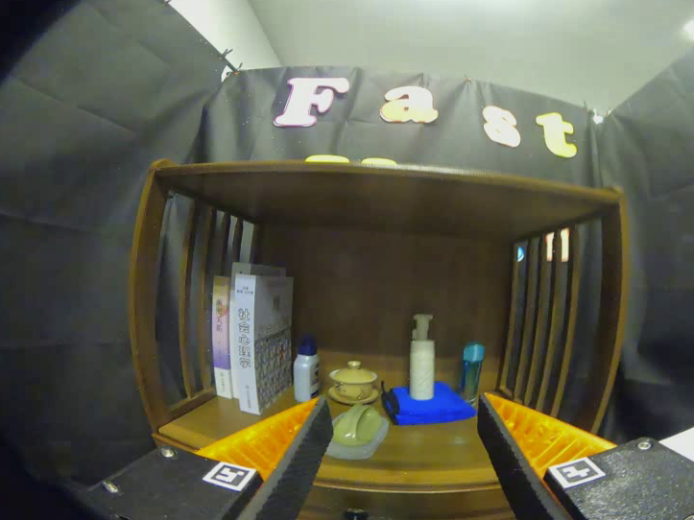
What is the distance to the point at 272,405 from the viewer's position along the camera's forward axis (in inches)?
18.27

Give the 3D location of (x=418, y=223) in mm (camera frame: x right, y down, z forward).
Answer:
(116, -70, 500)

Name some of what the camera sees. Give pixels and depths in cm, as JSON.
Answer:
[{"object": "square black-and-white marker", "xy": [229, 477], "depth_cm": 6.5}]

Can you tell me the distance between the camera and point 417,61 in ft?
6.567

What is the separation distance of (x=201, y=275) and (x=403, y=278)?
1.230 feet

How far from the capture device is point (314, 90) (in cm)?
119.0

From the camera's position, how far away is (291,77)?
3.982 feet

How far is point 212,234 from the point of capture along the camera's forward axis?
47.1 cm

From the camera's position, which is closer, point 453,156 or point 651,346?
point 651,346

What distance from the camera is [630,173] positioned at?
84.2 cm

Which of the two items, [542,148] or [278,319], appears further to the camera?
[542,148]

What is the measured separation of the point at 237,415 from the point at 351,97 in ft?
4.379

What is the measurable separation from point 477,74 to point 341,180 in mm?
2445

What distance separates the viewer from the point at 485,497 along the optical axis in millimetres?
225

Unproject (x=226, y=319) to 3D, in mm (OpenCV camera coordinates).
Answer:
(-196, 106, 467)

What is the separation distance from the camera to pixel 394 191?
1.110ft

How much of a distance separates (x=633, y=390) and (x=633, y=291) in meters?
0.410
